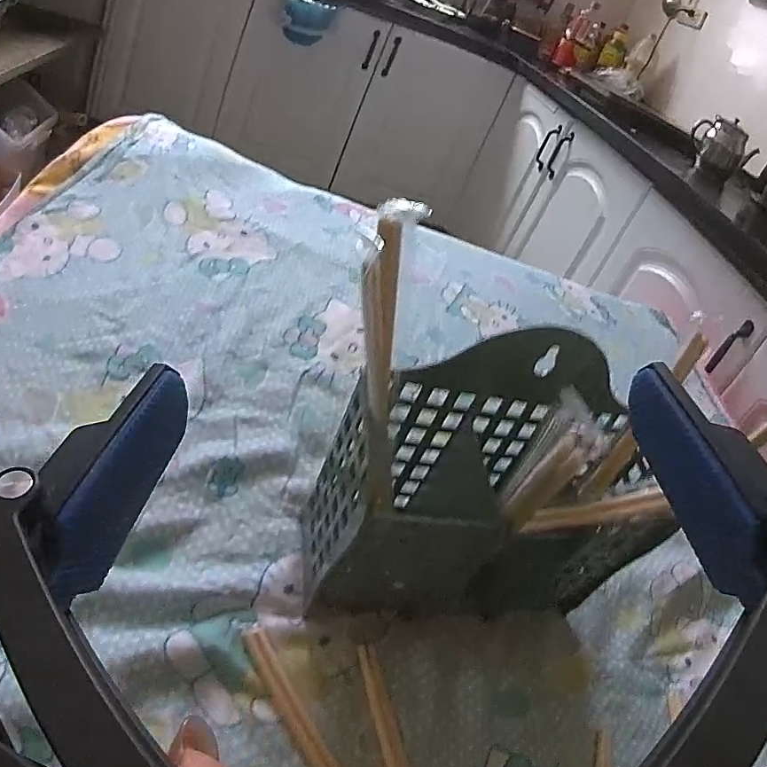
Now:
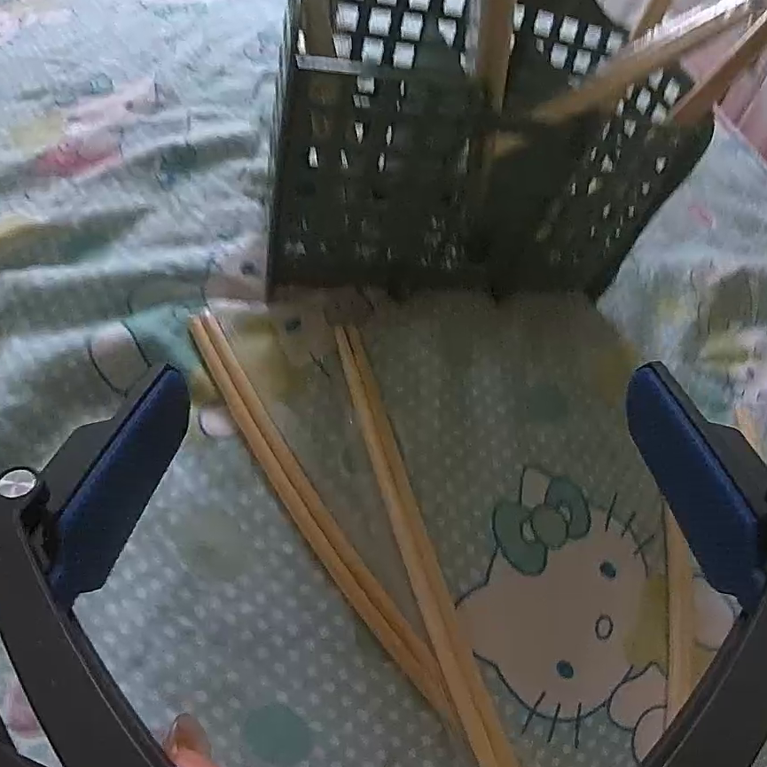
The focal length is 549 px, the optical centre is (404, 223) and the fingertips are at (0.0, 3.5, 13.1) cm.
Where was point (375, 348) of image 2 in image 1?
[386, 662]
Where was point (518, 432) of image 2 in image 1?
[489, 724]
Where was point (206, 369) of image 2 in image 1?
[256, 671]
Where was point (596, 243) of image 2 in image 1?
[573, 583]
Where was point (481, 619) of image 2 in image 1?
out of view
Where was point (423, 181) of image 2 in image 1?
[445, 566]
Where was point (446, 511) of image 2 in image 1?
out of view
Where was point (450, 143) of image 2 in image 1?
[471, 550]
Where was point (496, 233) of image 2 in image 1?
[497, 573]
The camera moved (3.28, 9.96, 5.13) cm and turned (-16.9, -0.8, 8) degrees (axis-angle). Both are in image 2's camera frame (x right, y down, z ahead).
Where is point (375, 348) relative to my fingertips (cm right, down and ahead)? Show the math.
In image 1: (386, 662)
Lens distortion: too large to triangulate
Estimated depth ≈ 21.6 cm
Right of the camera = (x - centre x) * depth / focal length = (375 - 404) * 21.6 / 549 = -1.1 cm
Down from the camera = (y - centre y) * depth / focal length = (348 - 223) * 21.6 / 549 = 4.9 cm
From the fingertips = (right, down, depth) - fingertips = (-1.1, 4.9, 21.6) - (0.0, 3.5, 13.1) = (-1.1, 1.4, 8.5) cm
Would the fingertips close on that exact spot? no
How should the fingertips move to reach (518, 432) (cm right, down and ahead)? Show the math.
In image 1: (489, 724)
Lens distortion: too large to triangulate
Estimated depth ≈ 20.3 cm
Right of the camera ≈ 4.5 cm
Down from the camera ≈ 8.3 cm
From the fingertips = (right, down, depth) - fingertips = (4.5, 8.3, 20.3) - (0.0, 3.5, 13.1) = (4.5, 4.8, 7.2) cm
Would the fingertips close on that exact spot? no
